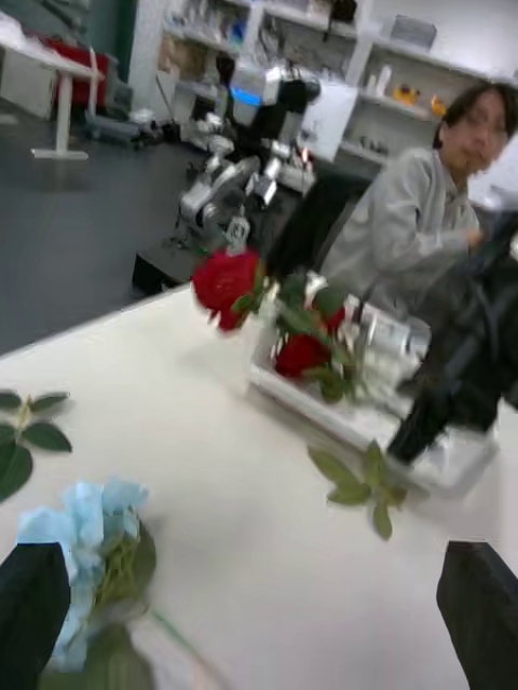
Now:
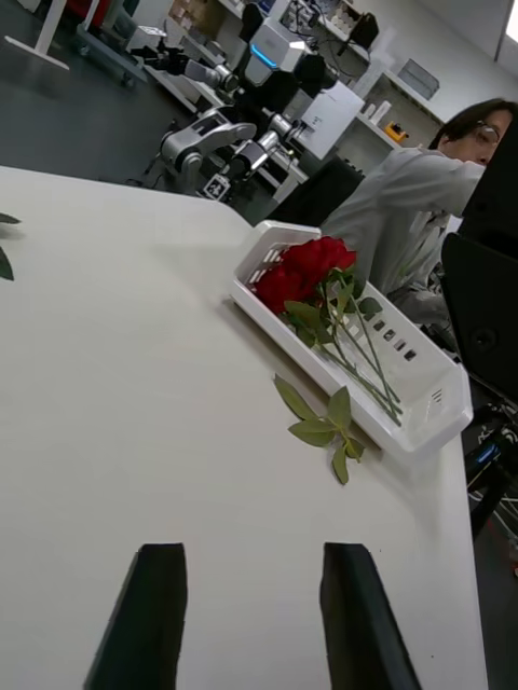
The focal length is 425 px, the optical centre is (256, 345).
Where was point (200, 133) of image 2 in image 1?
[209, 184]
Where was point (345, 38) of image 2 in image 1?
[326, 23]
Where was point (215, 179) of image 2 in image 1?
[234, 223]
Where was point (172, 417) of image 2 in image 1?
[216, 529]
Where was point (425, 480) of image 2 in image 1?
[482, 500]
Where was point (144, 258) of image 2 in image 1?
[172, 374]
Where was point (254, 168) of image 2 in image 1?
[267, 200]
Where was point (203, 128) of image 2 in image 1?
[211, 179]
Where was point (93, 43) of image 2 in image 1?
[103, 124]
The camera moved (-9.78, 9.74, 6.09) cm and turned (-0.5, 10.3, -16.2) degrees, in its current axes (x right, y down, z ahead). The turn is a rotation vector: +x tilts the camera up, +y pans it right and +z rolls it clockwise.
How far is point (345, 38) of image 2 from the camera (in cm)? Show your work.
Match in image 1: (326, 23)
Lens distortion: too large to triangulate
Depth by eye ≈ 502.0 cm
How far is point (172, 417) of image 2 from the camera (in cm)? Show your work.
Match in image 1: (216, 529)
Lens distortion: small
Corrected for the turn = (216, 529) rotated by (0.5, -10.3, 16.2) degrees = (86, 503)
Shift in x = 86 − 172 = -86 px
Pixels from centre = 86 − 256 = -170 px
Depth = (focal length × move right − pixels from centre × move ahead) ÷ shift = (425 × (-9.78) − (-170) × 6.09) ÷ (-86) = (-4156.5 − (-1035.3)) ÷ (-86) = -3121.2 ÷ (-86) = 36.3 cm
